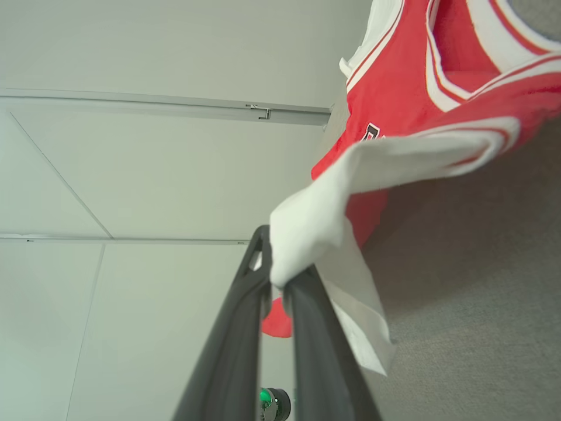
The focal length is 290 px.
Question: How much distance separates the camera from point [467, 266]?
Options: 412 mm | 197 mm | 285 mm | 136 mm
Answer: 197 mm

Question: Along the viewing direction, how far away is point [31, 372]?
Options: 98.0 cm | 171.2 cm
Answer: 98.0 cm

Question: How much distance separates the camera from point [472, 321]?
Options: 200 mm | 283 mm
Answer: 200 mm

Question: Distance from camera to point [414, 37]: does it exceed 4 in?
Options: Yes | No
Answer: Yes

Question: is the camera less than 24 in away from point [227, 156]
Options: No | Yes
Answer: No

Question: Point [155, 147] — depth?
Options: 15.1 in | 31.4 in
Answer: 31.4 in

